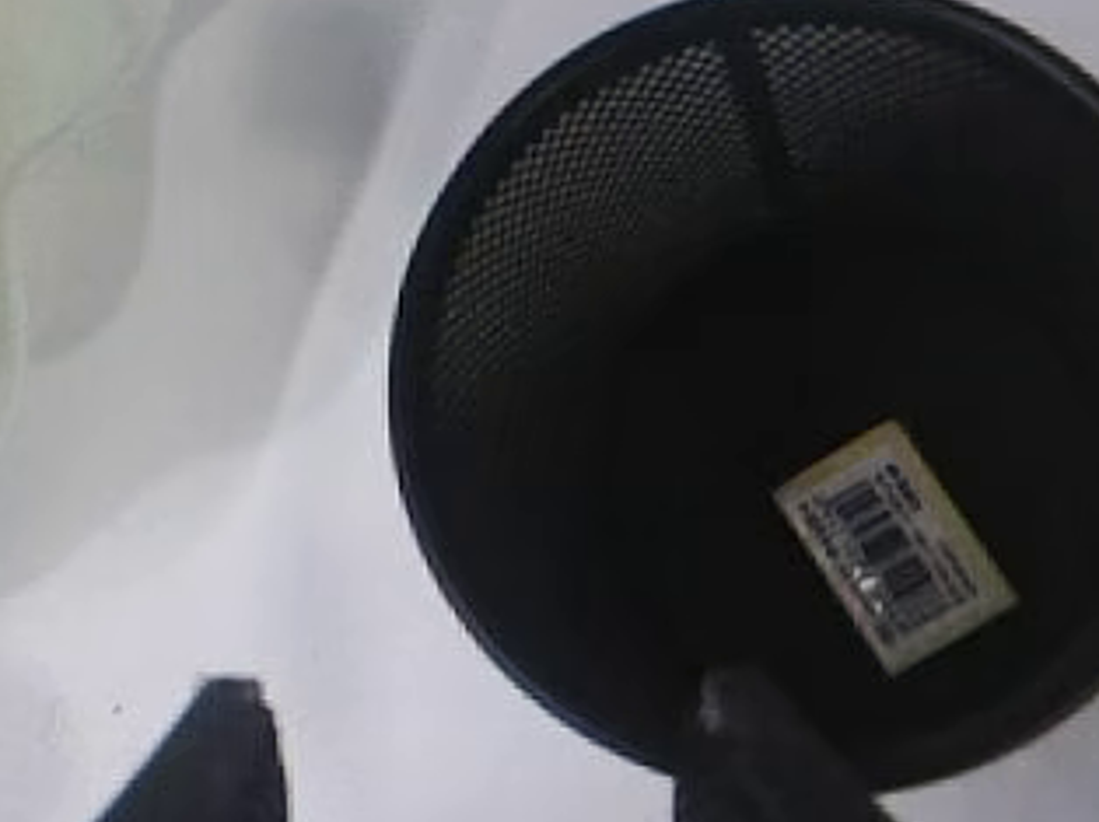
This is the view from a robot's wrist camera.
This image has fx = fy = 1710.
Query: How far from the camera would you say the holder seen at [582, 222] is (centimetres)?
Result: Approximately 21.3 cm.
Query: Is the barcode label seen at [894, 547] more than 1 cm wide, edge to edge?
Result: yes
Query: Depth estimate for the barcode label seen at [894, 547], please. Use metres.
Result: It's about 0.256 m away.
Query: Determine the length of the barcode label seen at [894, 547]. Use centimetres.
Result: It comes to about 3.3 cm.
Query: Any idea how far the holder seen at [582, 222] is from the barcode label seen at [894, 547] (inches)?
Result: Close to 3.1 in.
